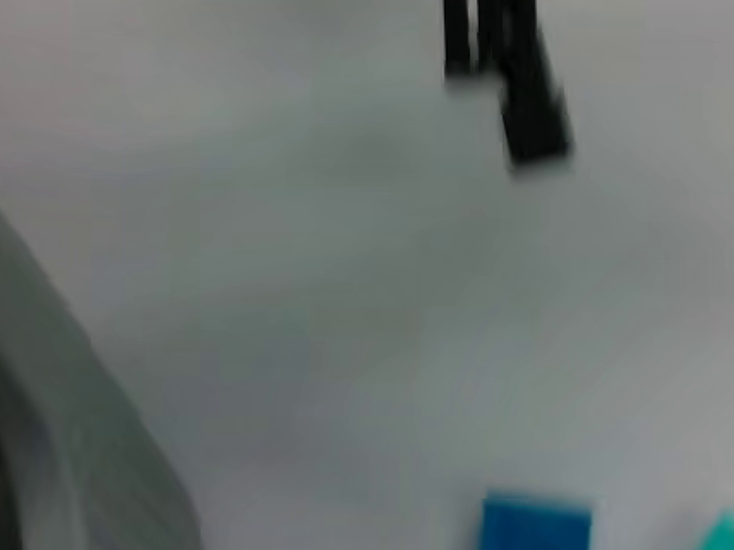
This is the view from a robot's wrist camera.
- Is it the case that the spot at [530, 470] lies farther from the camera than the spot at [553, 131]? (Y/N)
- Y.
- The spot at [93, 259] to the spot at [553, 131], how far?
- The spot at [93, 259] and the spot at [553, 131] are 21.2 centimetres apart.
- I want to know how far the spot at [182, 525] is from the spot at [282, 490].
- The real-world distance between the spot at [182, 525] and the spot at [282, 490] is approximately 4.8 centimetres.
